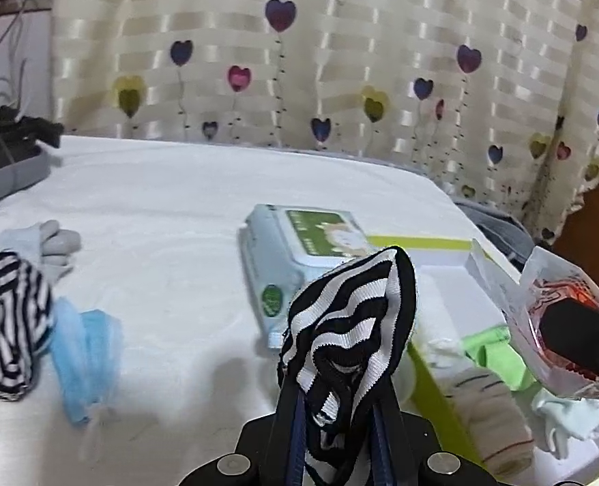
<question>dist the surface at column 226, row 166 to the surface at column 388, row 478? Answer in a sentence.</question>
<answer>My estimate is 19.9 inches.</answer>
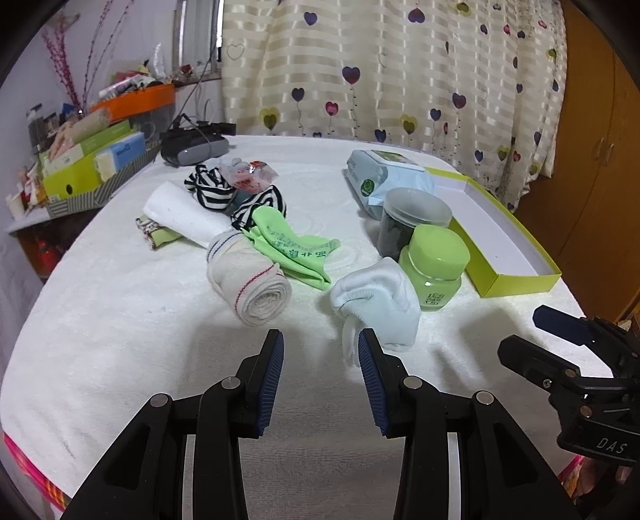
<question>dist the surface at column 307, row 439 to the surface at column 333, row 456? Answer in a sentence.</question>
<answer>My estimate is 0.7 inches.</answer>
